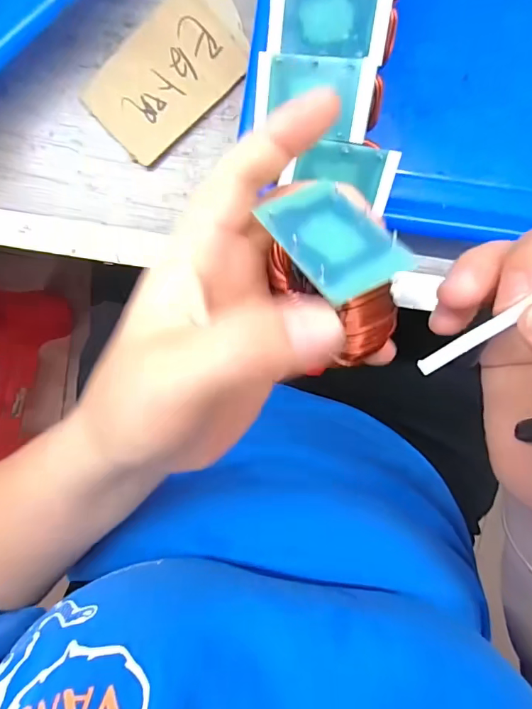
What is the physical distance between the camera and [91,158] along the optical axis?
0.240 meters

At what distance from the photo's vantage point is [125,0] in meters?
0.228

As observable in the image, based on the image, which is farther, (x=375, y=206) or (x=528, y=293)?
(x=375, y=206)

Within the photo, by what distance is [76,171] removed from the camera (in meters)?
0.242

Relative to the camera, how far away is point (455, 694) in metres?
0.168

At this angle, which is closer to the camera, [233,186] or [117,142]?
[233,186]

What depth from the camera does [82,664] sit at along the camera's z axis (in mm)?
156

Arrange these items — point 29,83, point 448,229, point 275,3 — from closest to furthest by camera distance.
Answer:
point 275,3, point 448,229, point 29,83

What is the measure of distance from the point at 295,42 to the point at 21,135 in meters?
0.161

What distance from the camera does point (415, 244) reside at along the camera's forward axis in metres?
0.219

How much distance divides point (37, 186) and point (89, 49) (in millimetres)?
78

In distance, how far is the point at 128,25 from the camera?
23.0 centimetres

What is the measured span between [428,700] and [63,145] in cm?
30.9

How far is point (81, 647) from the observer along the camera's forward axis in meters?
0.162

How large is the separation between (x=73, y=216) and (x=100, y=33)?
0.098 m

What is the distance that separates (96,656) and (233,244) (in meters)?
0.153

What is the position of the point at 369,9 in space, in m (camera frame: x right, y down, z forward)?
(0.041, -0.138, 0.172)

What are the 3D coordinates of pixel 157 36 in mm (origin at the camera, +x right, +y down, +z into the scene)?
(-58, -169, 228)

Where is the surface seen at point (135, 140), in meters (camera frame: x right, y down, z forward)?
(-0.071, -0.117, 0.235)

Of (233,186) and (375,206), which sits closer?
(233,186)

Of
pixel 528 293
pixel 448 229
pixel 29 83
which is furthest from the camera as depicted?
pixel 29 83

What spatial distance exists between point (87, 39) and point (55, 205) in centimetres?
8.9

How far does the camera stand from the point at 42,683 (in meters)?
0.153
